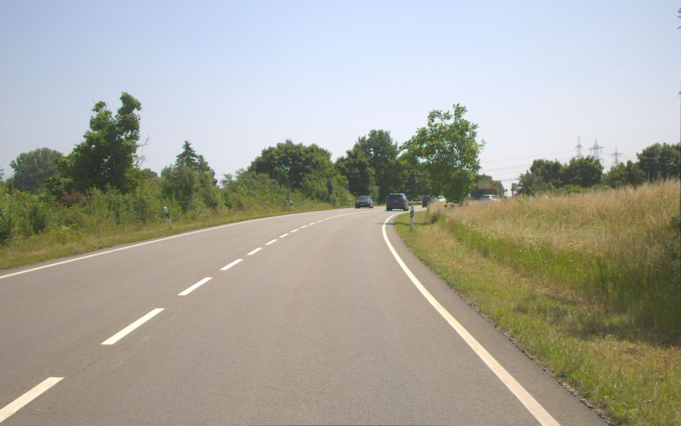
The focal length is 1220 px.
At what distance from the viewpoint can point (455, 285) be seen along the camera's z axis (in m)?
20.0

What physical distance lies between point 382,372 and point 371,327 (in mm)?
3441

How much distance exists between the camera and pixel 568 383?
9.93 meters

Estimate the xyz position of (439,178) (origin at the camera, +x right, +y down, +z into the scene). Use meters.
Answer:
(5.40, -1.62, 65.02)

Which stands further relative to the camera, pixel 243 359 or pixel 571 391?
pixel 243 359

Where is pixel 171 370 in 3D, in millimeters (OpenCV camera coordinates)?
(-1426, 1369, 10365)

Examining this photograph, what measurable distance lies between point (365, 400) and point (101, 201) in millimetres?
42699

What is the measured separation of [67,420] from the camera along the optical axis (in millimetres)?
8032

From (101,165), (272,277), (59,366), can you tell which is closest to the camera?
(59,366)

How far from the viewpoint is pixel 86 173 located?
181 feet

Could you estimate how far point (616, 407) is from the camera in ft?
28.9

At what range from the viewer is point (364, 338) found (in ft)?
41.4

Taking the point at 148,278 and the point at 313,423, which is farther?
the point at 148,278

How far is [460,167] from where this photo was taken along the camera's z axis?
202ft

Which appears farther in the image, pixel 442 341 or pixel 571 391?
pixel 442 341

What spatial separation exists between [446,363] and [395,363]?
491 mm

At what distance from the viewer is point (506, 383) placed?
9.80m

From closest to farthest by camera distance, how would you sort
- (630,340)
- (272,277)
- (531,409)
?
(531,409) → (630,340) → (272,277)

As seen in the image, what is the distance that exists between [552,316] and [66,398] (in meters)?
7.73

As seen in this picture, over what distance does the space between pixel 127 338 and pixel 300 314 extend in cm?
310

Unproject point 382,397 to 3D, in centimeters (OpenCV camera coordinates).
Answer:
(33, 140, 911)

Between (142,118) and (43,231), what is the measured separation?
65.2ft

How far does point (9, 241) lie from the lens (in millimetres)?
30589
